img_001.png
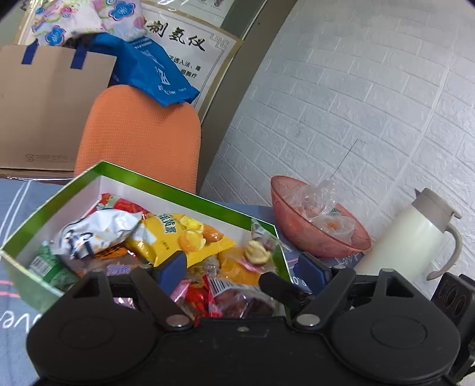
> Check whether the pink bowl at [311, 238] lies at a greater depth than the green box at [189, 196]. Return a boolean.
True
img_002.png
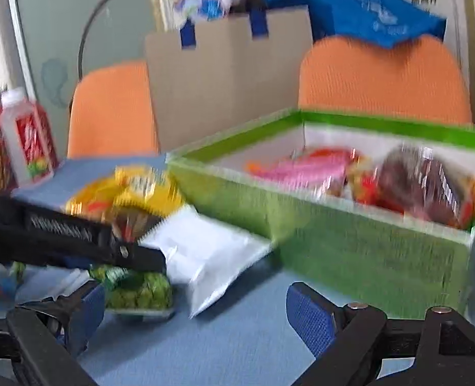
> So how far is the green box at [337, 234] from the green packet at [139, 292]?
Approximately 12.6 cm
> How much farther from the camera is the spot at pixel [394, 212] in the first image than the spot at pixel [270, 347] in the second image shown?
22.6 cm
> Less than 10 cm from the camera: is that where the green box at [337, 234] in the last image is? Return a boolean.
False
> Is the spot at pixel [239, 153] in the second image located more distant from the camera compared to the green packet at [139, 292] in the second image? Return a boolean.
True
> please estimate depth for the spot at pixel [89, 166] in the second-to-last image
Approximately 44.0 cm
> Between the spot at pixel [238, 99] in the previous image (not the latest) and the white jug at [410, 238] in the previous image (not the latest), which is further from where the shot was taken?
The spot at pixel [238, 99] in the previous image (not the latest)
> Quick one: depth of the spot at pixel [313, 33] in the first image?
Approximately 62.3 cm
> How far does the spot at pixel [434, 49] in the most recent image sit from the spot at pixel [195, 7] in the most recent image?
Approximately 54.1 cm
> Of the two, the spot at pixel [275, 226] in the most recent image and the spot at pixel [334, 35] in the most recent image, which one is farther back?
The spot at pixel [334, 35] in the most recent image
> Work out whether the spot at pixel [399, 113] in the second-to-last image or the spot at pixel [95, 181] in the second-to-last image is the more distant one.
The spot at pixel [399, 113] in the second-to-last image
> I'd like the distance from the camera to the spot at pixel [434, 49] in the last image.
Approximately 63.0 cm
